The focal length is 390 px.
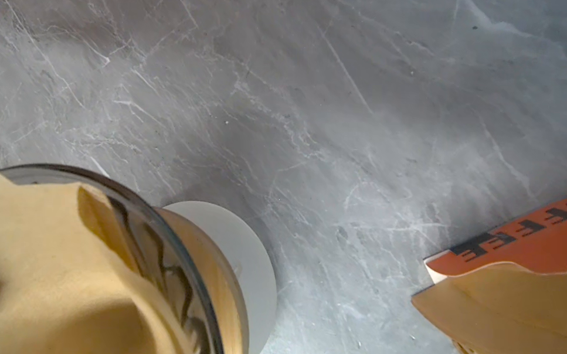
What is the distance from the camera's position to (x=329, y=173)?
9.70 inches

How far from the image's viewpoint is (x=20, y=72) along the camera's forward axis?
0.278m

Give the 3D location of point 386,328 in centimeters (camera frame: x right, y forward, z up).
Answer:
(5.8, 24.2, -8.2)

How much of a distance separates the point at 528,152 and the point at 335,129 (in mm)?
103

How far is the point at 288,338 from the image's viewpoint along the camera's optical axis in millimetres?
250

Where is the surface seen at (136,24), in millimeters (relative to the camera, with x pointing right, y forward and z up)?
(-105, 265, 101)

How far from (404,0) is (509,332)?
17.3 cm

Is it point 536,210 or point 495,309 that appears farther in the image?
point 536,210

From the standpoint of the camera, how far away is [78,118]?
271mm

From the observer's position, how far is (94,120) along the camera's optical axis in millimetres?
269

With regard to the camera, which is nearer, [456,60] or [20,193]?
[20,193]

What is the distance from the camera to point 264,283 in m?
0.237

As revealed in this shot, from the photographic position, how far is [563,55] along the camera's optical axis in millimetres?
231

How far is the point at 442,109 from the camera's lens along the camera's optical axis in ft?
0.782

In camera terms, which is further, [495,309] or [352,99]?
[352,99]

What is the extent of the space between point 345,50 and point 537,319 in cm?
15.9

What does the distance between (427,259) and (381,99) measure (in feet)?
0.296

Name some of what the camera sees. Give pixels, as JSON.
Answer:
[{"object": "dripper", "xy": [174, 273]}]
